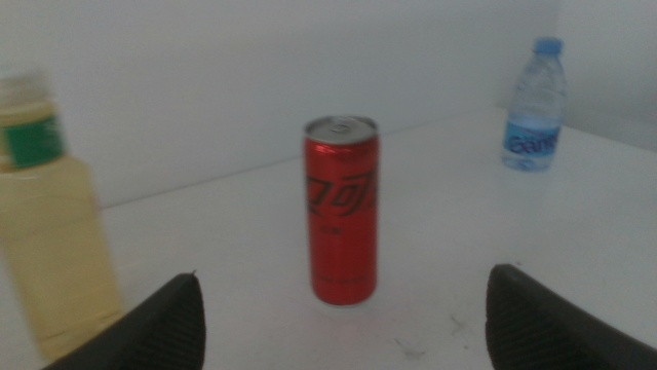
Measure how far the yellow bottle at (52,215) and the can at (341,209) are from each other. Use a full sentence.
In the real scene, the yellow bottle and the can are separated by 7.2 in, point to point.
Determine the length of the can. Tell me briefly.
Along its longest axis, the can measures 5.7 in.
Judging by the image, how wide do you think the can is? Use a full sentence.
A grasp on the can requires a jaw opening of about 2.0 in.
I'd like the distance from the camera to the can. Use a full sentence.
The range from the camera to the can is 12.7 in.
